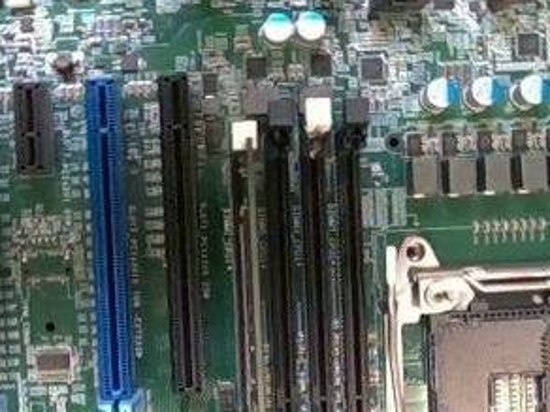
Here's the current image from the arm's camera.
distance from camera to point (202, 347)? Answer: 21.0 centimetres
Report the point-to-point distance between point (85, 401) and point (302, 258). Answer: 7.5 centimetres
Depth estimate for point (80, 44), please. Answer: 21.3 centimetres
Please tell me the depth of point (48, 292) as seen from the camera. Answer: 20.9 centimetres
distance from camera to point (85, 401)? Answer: 20.8 centimetres
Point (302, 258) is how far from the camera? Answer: 21.5 centimetres
